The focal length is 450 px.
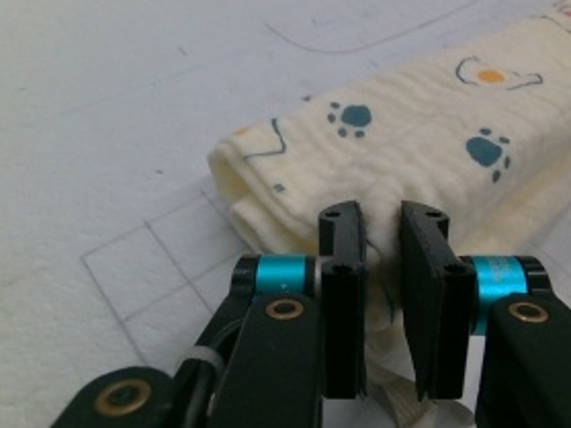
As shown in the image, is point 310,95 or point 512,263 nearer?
point 512,263

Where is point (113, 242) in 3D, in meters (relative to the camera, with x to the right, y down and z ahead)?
(-0.049, 0.008, 0.134)

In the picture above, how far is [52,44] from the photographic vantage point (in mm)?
186

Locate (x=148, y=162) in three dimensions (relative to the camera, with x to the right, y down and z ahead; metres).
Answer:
(-0.045, -0.017, 0.153)

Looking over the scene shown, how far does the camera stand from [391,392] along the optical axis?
0.364 feet

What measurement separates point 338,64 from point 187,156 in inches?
3.26

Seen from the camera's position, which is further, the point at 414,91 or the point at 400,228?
the point at 414,91

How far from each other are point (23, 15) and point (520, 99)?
0.646 feet

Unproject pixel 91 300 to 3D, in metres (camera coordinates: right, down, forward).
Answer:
(-0.051, 0.023, 0.123)

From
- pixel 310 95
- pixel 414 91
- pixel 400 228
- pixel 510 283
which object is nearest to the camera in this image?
pixel 510 283

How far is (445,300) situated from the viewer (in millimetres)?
70

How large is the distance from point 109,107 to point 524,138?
0.458 feet

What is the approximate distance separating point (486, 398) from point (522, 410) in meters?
0.01

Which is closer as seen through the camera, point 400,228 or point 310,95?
point 400,228

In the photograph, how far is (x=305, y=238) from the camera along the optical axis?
101 mm

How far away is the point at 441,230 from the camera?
87 mm

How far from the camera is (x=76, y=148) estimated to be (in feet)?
0.51

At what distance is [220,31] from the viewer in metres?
0.20

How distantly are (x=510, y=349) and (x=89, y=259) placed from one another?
4.43 inches

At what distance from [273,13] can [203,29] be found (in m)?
0.04

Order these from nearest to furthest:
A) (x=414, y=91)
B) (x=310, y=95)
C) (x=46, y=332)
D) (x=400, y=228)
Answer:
1. (x=400, y=228)
2. (x=46, y=332)
3. (x=414, y=91)
4. (x=310, y=95)

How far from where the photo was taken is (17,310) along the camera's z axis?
121mm

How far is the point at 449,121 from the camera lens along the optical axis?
0.400 feet
